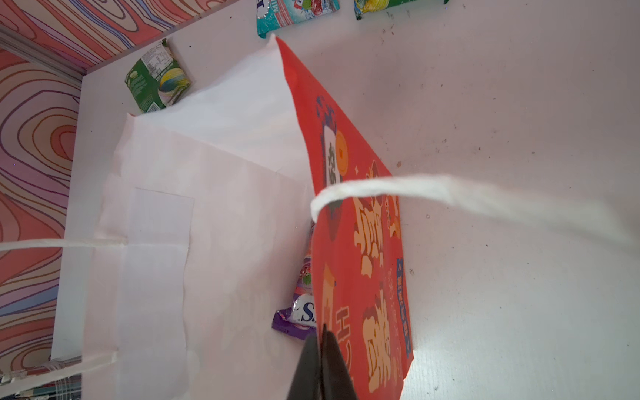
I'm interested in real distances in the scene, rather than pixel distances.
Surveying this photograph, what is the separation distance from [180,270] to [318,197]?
6.77 inches

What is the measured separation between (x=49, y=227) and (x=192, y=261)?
2.327 ft

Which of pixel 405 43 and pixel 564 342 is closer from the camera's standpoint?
pixel 564 342

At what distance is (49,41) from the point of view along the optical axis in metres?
0.624

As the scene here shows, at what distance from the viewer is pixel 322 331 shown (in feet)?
0.276

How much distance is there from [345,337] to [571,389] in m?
0.319

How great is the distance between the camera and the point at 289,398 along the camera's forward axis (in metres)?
0.063

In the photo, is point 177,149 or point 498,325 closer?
point 177,149

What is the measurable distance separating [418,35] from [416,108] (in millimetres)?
106

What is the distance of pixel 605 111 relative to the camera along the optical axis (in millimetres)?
284

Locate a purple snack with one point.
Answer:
(296, 317)

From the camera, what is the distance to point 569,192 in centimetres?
28.3

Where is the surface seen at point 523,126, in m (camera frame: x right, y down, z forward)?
(0.247, -0.083, 0.308)

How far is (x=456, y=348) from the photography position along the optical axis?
0.294m

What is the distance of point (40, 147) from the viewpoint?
628 millimetres

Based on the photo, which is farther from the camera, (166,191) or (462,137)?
(462,137)

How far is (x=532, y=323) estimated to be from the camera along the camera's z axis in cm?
27.5

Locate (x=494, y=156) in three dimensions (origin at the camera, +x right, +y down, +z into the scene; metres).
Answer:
(0.217, -0.051, 0.314)
